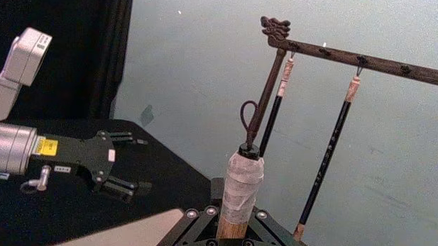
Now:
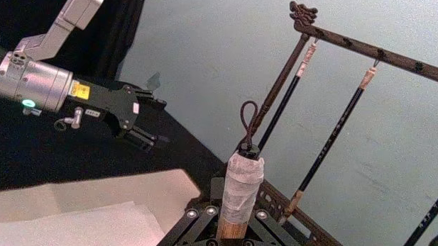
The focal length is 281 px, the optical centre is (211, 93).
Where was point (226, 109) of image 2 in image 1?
[220, 135]
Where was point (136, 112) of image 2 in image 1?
[112, 160]
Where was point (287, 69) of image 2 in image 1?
[269, 88]
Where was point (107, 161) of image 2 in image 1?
[95, 214]
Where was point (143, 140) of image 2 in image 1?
[121, 190]
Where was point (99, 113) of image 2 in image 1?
[69, 168]
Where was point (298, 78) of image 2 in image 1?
[280, 98]
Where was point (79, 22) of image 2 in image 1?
[23, 78]
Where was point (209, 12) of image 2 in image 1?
[190, 37]
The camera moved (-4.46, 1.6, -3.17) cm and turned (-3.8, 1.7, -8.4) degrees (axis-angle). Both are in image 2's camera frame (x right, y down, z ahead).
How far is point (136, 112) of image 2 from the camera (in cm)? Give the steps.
In image 1: (112, 160)
Lens distortion: small
Corrected for the turn = (112, 160) rotated by (3.8, -1.7, 8.4) degrees = (96, 126)
Parallax in x = 96 - 136 = -40 px
Pixels from centre = 96 - 211 = -115 px
Depth = (focal length * move right - pixels from centre * move ahead) / parallax = (281 * (-4.46) - (-115) * (-3.17)) / (-40) = (-1253.26 - 364.55) / (-40) = -1617.81 / (-40) = 40.4 cm
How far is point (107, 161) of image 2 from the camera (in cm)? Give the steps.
In image 1: (95, 214)
Lens distortion: small
Corrected for the turn = (95, 214) rotated by (3.8, -1.7, 8.4) degrees = (73, 176)
Parallax in x = 73 - 107 = -34 px
Pixels from centre = 73 - 211 = -138 px
Depth = (focal length * move right - pixels from centre * move ahead) / parallax = (281 * (-4.46) - (-138) * (-3.17)) / (-34) = (-1253.26 - 437.46) / (-34) = -1690.72 / (-34) = 49.7 cm
